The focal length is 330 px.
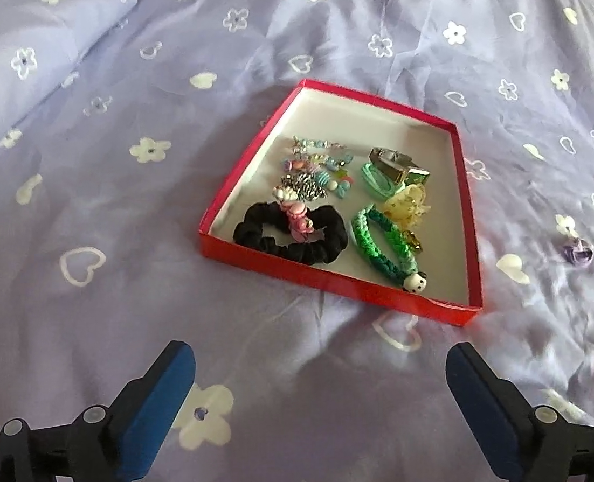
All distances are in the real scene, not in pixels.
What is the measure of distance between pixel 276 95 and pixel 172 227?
0.246m

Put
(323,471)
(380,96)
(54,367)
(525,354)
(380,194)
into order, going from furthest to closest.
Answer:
(380,96)
(380,194)
(525,354)
(54,367)
(323,471)

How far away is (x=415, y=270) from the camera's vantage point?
0.246 meters

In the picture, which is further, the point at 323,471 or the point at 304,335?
the point at 304,335

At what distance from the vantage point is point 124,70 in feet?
1.342

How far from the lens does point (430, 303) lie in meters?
0.214

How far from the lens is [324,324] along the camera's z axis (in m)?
0.224

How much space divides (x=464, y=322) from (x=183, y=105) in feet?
1.240

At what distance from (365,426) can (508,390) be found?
0.368 ft

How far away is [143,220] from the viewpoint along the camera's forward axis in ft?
0.840

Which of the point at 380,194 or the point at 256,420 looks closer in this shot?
the point at 256,420

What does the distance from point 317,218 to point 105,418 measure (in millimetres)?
219

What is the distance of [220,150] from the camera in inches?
12.80

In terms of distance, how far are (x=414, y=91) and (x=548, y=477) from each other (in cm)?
50.6

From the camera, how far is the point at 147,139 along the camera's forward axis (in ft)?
1.059

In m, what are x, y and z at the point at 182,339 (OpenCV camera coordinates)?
(-0.073, 0.061, 0.196)

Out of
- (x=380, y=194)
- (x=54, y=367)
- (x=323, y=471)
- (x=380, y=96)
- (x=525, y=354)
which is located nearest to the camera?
(x=323, y=471)

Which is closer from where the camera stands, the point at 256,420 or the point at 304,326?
the point at 256,420

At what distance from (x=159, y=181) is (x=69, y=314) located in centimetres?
14.8

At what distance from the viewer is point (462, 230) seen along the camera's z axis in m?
0.282

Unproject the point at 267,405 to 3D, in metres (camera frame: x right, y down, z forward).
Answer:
(-0.019, 0.095, 0.176)

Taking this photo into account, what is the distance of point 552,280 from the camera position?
259 mm

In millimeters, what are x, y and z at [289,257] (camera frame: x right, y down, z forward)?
(-6, 12, 246)
